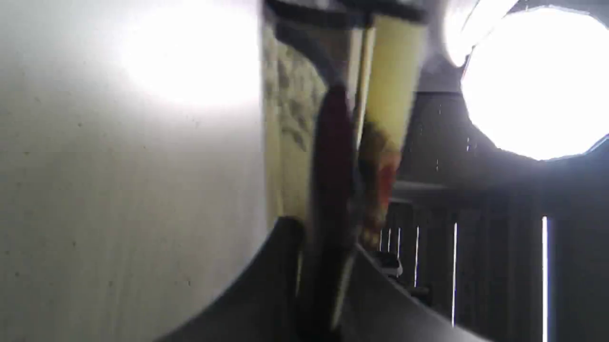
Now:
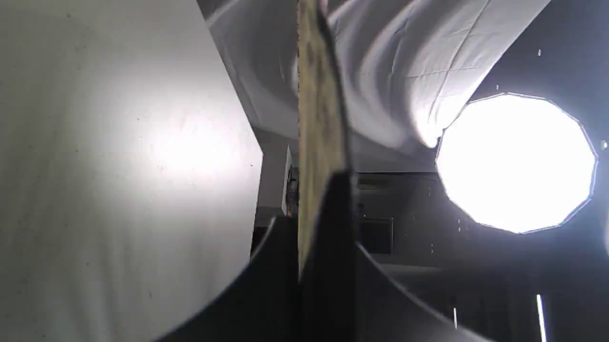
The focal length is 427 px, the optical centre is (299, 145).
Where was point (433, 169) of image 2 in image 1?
[455, 89]
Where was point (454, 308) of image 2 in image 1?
[455, 223]
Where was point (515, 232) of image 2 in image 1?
[537, 159]
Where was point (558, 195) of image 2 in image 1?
[585, 123]
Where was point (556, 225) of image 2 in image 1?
[581, 153]
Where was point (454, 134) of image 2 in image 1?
[483, 53]
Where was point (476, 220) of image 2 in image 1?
[496, 145]
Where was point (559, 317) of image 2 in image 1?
[560, 239]
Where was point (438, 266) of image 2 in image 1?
[443, 183]
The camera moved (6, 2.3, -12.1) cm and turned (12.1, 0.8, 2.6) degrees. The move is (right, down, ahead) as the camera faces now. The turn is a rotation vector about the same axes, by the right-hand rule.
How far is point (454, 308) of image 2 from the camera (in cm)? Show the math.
Same point in image 1: (455, 223)
Lens distortion: small
Corrected for the turn = (455, 223) rotated by (-12.1, -0.8, -2.6) degrees = (463, 313)
Disparity in x = 463 - 454 = 9 px, too small to triangulate
Depth by eye ~ 507.4 cm
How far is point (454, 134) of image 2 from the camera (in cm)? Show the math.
Same point in image 1: (483, 53)
Lens distortion: small
Corrected for the turn = (483, 53) rotated by (-12.1, -0.8, -2.6) degrees = (469, 137)
Disparity in x = 469 - 454 = 15 px
Pixels from centre = 469 - 299 = 170 px
Depth = (focal length * move right - pixels from centre * move ahead) / disparity = (427 * 6 - 170 * (-12.1)) / 15 = (2562 - (-2057)) / 15 = 4619 / 15 = 307.9 cm
